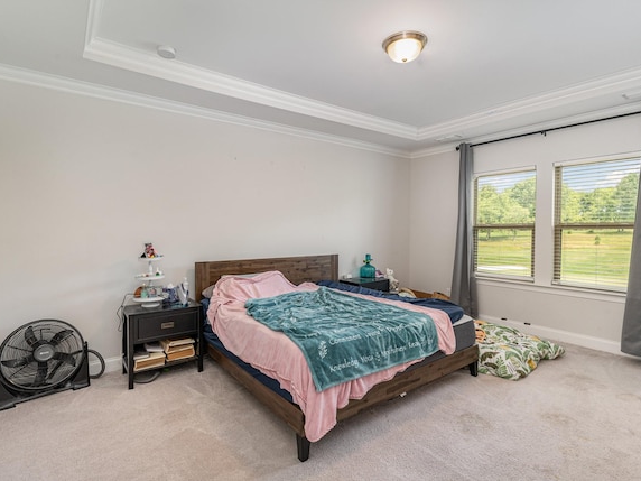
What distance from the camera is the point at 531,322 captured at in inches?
173

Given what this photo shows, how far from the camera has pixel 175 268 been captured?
364 centimetres

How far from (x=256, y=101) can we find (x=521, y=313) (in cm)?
404

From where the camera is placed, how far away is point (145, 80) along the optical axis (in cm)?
303

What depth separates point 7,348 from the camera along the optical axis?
278cm

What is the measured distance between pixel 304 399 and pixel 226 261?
220 centimetres

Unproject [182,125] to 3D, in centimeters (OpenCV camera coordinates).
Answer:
(-141, -118, 366)

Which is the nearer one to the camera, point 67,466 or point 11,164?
point 67,466

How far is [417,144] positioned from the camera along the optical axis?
17.0ft

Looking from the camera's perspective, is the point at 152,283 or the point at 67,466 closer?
the point at 67,466

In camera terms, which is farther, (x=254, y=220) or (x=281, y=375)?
(x=254, y=220)

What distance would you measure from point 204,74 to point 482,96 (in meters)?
2.80

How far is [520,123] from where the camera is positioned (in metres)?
4.21

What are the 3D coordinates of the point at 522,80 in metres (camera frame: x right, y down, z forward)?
(1.91, -1.51, 3.33)

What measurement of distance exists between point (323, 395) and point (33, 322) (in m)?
2.42

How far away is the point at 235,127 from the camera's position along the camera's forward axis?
4027 mm

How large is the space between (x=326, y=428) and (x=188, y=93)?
3014 millimetres

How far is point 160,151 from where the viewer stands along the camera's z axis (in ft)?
11.6

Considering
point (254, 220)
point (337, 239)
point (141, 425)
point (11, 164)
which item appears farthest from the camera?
point (337, 239)

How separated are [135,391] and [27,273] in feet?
4.34

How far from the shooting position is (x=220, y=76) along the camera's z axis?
10.7 ft

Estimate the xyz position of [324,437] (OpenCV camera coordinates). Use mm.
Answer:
(26, 1257, 2274)

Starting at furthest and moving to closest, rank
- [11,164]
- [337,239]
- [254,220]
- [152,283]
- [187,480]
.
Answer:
[337,239]
[254,220]
[152,283]
[11,164]
[187,480]
